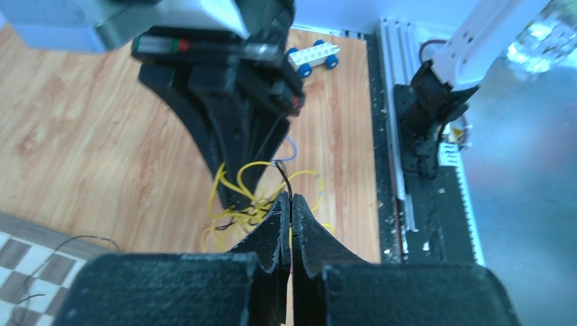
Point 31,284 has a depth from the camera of 34.3 centimetres.
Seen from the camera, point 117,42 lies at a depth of 9.6 centimetres.
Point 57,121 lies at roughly 46.8 centimetres from the camera.
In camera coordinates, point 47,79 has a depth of 50.1 centimetres.
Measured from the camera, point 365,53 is 64.4 centimetres away.
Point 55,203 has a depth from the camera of 41.1 centimetres.
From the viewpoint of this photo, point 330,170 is 49.8 centimetres away.
